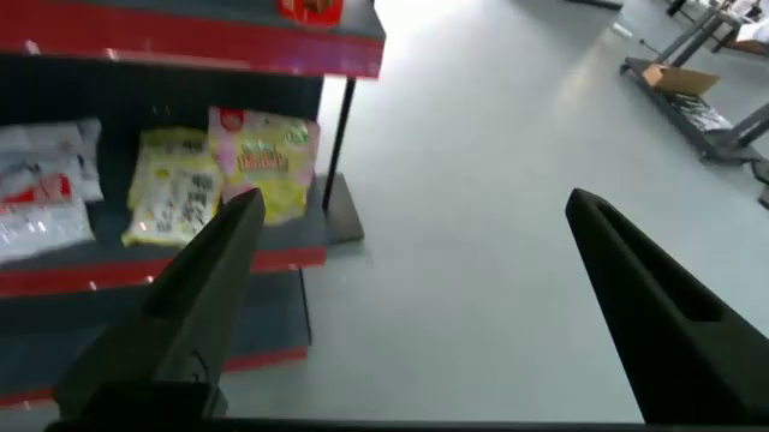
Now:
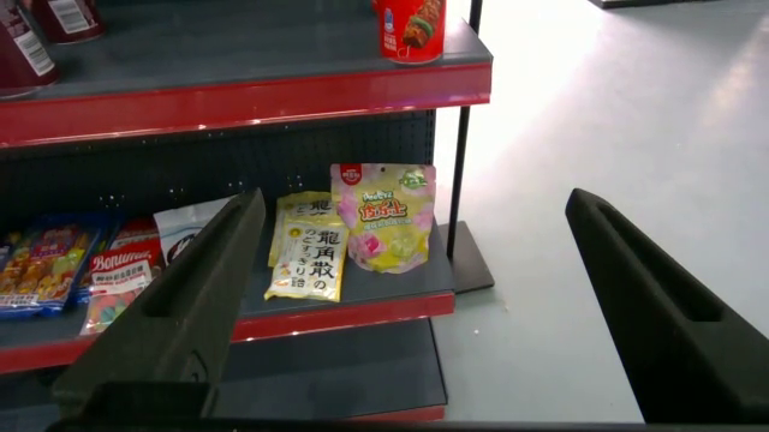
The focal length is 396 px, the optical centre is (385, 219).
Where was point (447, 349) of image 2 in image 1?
[315, 295]
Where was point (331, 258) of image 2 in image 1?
[202, 204]
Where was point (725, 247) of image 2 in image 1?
[547, 217]
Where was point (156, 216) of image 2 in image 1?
out of view
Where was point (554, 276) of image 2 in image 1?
[417, 232]
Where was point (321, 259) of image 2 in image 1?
[191, 204]
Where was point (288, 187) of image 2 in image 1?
[154, 118]
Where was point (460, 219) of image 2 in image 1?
[338, 171]
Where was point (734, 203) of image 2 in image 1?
[559, 181]
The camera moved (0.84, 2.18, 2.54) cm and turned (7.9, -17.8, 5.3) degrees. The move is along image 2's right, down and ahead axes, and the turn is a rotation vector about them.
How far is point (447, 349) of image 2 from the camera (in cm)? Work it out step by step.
In image 1: (315, 295)
Lens distortion: small
Without the rotation = (315, 295) rotated by (-7.9, 17.8, -5.3) degrees = (449, 354)
Parallax in y = 354 - 349 = 5 px, too small to triangulate
Depth by eye ≈ 115.6 cm
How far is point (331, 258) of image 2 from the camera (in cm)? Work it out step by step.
In image 1: (202, 204)
Lens distortion: small
Without the rotation = (202, 204) rotated by (-7.9, 17.8, -5.3) degrees = (338, 268)
Parallax in y = 268 - 258 = 10 px
Pixels from centre = 268 - 219 = 49 px
Depth = (focal length * move down - pixels from centre * move ahead) / parallax = (396 * 2.18 - 49 * 2.54) / 10 = (863.28 - 124.46) / 10 = 738.82 / 10 = 73.9 cm
